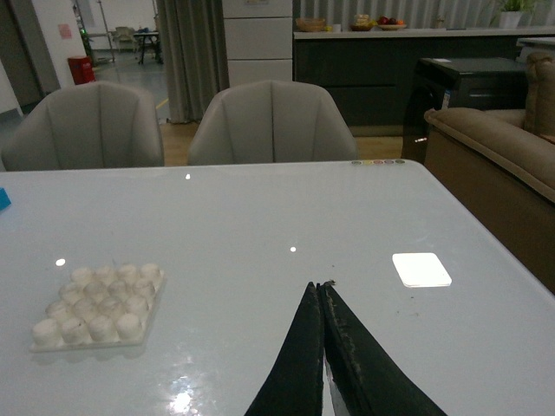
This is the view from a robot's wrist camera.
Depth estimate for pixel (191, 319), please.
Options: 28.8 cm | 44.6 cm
44.6 cm
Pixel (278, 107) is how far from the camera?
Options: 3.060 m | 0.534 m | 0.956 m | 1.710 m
0.956 m
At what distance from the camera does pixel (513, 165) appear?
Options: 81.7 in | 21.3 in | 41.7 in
41.7 in
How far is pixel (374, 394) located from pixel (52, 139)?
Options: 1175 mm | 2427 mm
1175 mm
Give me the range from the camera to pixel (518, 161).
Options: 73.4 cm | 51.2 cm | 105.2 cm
105.2 cm
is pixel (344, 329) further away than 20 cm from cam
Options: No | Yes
No
